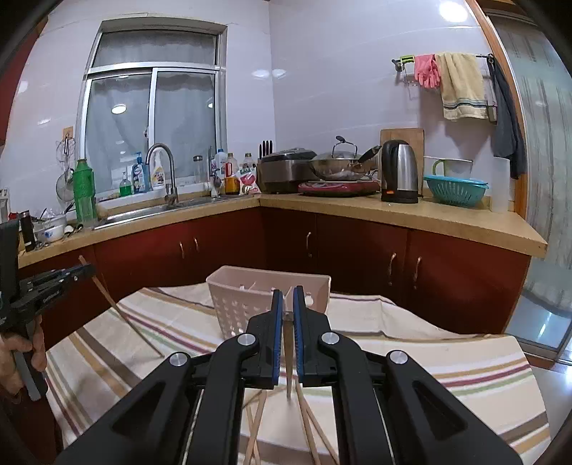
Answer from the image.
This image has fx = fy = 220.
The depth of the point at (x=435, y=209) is 58 cm.
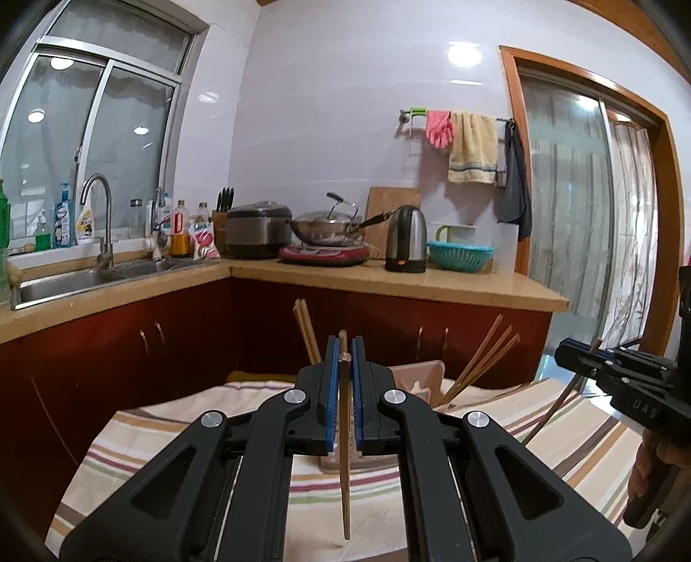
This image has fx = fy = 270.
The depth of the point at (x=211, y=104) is 124 cm.
